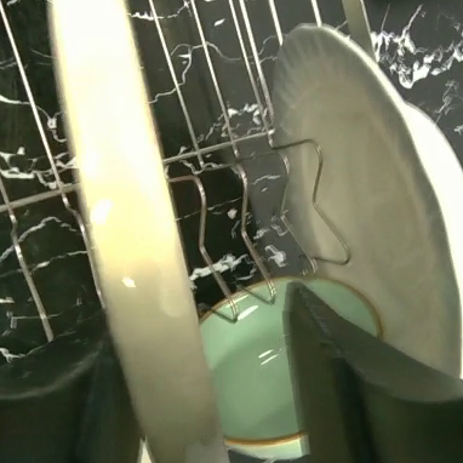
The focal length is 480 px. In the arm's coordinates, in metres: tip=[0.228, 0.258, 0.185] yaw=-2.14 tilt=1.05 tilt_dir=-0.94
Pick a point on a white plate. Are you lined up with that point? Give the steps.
White plate: pixel (381, 211)
Spot straight below the gripper: (77, 275)
Gap right in the picture ≈ 0.097 m
Gap up in the picture ≈ 0.031 m
Picture right, in the arm's axes = (cos(yaw), sin(yaw)) = (cos(-2.14), sin(-2.14)) = (-0.539, -0.842)
Picture up, in the arm's axes = (-sin(yaw), cos(yaw)) = (0.842, -0.539)
Move = gap right · picture right + gap up · picture up = 0.097 · (-0.539, -0.842) + 0.031 · (0.842, -0.539) = (-0.026, -0.098) m
Target = tip + move = (0.228, 0.258) + (-0.026, -0.098) = (0.202, 0.160) m
Distance to move = √((-0.026)² + (-0.098)²) = 0.101 m
Lined up (within 0.02 m)? 0.101 ≥ 0.02, so no
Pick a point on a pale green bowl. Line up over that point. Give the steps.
Pale green bowl: pixel (258, 387)
Spot straight below the gripper: (77, 275)
Gap right in the picture ≈ 0.071 m
Gap up in the picture ≈ -0.058 m
Picture right, in the arm's axes = (cos(yaw), sin(yaw)) = (cos(-2.14), sin(-2.14)) = (-0.539, -0.842)
Picture up, in the arm's axes = (-sin(yaw), cos(yaw)) = (0.842, -0.539)
Move = gap right · picture right + gap up · picture up = 0.071 · (-0.539, -0.842) + (-0.058) · (0.842, -0.539) = (-0.087, -0.029) m
Target = tip + move = (0.228, 0.258) + (-0.087, -0.029) = (0.141, 0.229) m
Distance to move = √((-0.087)² + (-0.029)²) = 0.092 m
Lined up before the move (within 0.02 m)? 0.092 ≥ 0.02, so no
